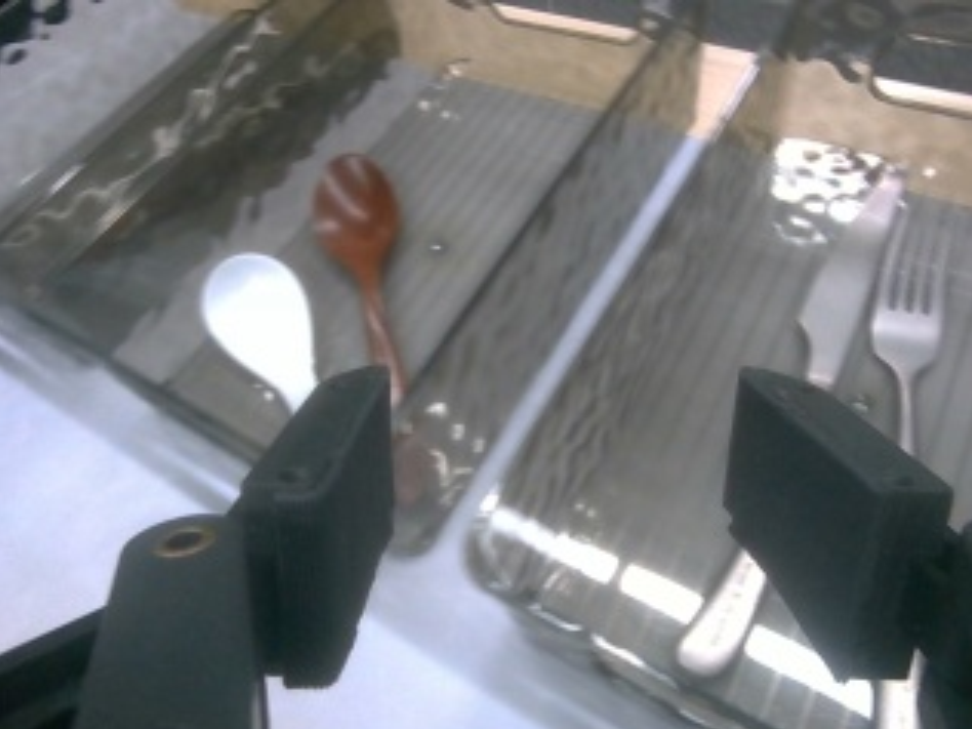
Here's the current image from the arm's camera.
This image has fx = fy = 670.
- I need the width of the white spoon at (x=253, y=299). Give it in inches. Number only.
= 1.6
- Checking: how far is the white spoon at (x=253, y=299) from the brown spoon at (x=355, y=204) (inches)? Number only.
= 2.5
